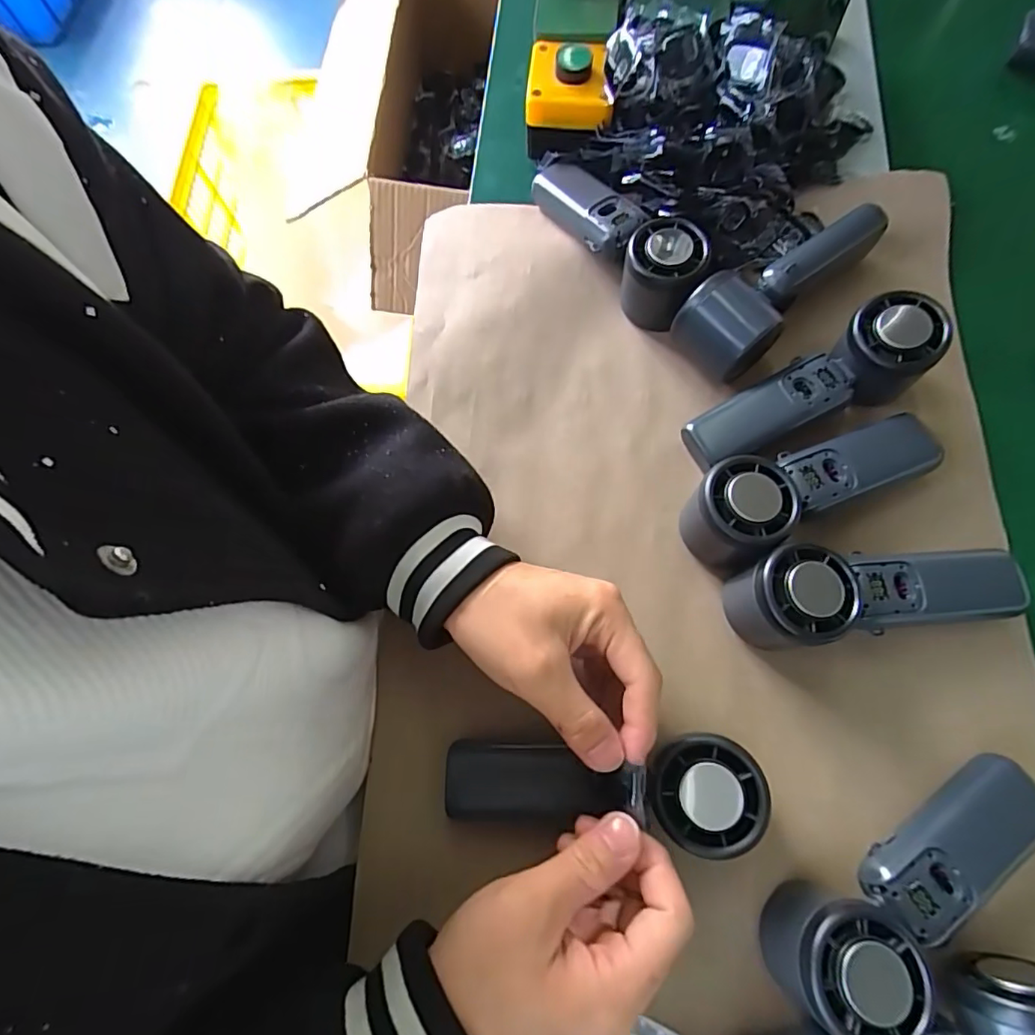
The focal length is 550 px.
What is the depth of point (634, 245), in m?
0.383
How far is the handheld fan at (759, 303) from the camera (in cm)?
39.0
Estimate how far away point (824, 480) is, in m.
0.318
